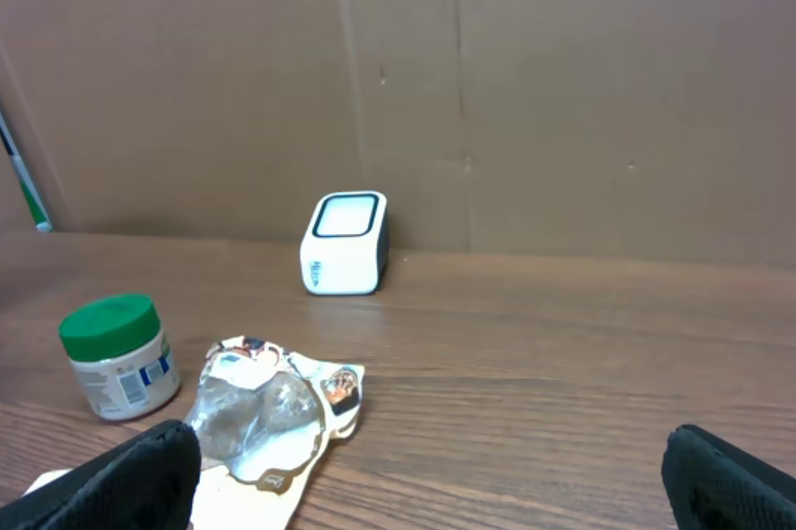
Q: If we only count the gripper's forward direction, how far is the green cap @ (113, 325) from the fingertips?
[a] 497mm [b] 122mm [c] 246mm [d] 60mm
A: [c]
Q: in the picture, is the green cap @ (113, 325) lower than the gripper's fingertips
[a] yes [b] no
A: [b]
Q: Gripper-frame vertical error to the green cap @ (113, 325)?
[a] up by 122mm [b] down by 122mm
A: [b]
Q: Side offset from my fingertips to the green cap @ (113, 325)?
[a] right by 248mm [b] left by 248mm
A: [b]
